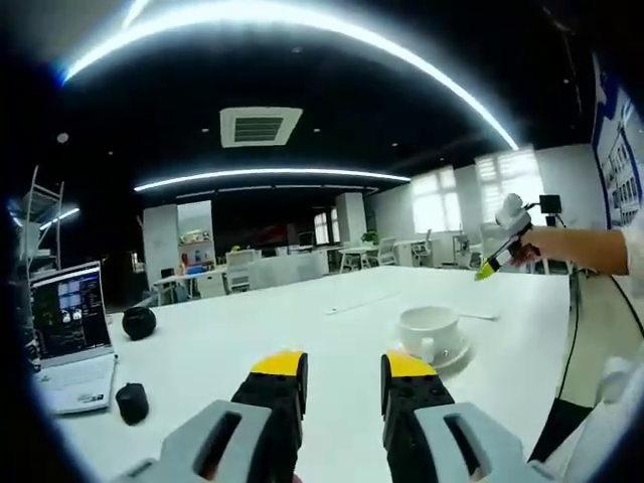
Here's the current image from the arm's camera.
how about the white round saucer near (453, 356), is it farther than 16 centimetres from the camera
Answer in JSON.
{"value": true}
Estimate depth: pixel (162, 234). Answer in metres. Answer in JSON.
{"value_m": 3.832}
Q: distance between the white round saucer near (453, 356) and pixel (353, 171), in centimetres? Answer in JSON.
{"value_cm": 469.2}
